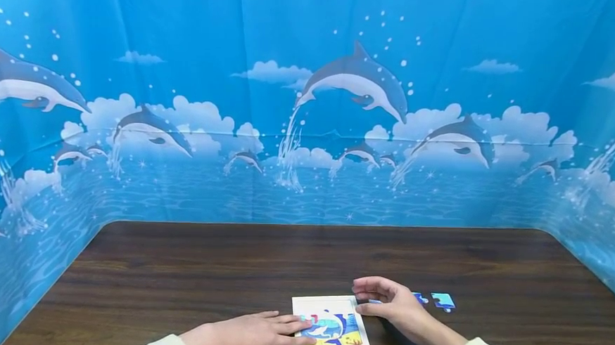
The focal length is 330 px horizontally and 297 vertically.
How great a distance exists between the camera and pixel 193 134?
0.638 meters

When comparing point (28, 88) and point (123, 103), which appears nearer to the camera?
point (28, 88)

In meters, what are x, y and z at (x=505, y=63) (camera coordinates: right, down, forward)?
(0.314, -0.193, 0.572)

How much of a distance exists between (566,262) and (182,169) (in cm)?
78.0

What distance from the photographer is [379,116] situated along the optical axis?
623 millimetres

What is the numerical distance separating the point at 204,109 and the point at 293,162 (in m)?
0.204

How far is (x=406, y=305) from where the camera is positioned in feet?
1.539

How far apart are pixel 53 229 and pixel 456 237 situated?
32.04 inches

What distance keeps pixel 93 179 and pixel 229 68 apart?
39.7cm

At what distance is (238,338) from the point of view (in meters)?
0.421

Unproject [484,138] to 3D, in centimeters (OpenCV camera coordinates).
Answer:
(32.2, -6.8, 64.3)

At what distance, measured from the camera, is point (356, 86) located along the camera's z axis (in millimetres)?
594

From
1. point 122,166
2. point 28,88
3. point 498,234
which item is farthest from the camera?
point 498,234

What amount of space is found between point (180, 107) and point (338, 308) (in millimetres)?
486

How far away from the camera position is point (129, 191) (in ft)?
2.317

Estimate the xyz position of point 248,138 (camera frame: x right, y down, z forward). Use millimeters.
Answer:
(-114, -73, 637)

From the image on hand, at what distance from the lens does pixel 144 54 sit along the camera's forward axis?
21.97 inches

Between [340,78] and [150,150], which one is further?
[150,150]

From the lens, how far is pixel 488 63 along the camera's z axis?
570 millimetres

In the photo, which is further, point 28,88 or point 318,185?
point 318,185

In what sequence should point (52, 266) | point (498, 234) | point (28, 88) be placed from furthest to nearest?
point (498, 234) → point (52, 266) → point (28, 88)

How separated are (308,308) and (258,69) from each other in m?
0.456

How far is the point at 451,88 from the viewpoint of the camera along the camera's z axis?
1.941 feet
